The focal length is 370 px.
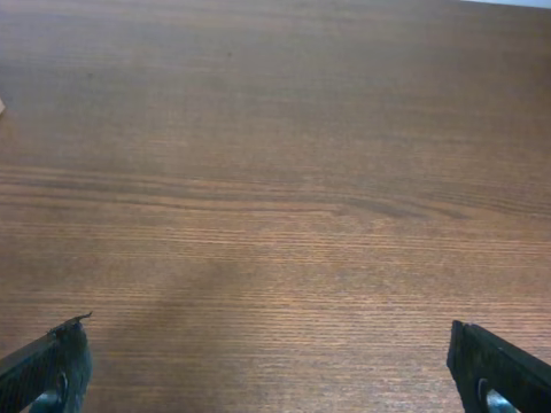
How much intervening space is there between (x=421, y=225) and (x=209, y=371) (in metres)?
0.180

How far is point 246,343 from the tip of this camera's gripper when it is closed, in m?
0.121

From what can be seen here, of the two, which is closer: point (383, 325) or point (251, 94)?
point (383, 325)

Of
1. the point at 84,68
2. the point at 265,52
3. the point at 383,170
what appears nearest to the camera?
the point at 383,170

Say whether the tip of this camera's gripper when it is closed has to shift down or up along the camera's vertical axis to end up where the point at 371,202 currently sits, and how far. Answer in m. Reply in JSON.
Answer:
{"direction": "up", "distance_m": 0.038}

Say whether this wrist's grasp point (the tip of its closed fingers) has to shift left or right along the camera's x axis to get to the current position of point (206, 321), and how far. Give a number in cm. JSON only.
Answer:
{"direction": "left", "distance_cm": 3.9}

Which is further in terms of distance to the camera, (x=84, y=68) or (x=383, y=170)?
(x=84, y=68)

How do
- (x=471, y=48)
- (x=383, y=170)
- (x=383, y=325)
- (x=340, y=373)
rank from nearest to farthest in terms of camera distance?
(x=340, y=373)
(x=383, y=325)
(x=383, y=170)
(x=471, y=48)

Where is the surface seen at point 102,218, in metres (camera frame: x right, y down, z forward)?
(-0.116, 0.008, 0.249)

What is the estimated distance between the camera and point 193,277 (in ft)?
0.752

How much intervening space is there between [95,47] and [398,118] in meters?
0.313

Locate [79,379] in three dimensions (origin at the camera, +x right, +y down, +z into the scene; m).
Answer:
(-0.047, 0.042, 0.089)

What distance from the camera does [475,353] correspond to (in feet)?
0.275

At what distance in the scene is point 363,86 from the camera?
386 mm

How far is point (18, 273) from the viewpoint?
0.218m

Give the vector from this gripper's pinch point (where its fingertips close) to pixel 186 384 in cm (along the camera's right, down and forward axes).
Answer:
(-4.5, 5.8, 9.6)

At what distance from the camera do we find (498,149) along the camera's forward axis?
344 mm

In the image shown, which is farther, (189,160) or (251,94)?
(251,94)

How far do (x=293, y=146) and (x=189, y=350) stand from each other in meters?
0.183

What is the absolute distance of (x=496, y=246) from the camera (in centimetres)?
27.2

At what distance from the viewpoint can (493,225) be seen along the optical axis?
28.4cm

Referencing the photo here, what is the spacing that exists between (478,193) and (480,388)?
257 millimetres

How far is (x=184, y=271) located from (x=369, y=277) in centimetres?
11.8

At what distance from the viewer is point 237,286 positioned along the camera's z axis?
0.229m

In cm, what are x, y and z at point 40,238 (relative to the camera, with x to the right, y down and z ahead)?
(-14.9, 2.0, 23.5)

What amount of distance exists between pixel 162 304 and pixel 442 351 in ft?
0.545

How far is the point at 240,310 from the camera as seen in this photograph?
0.720 feet
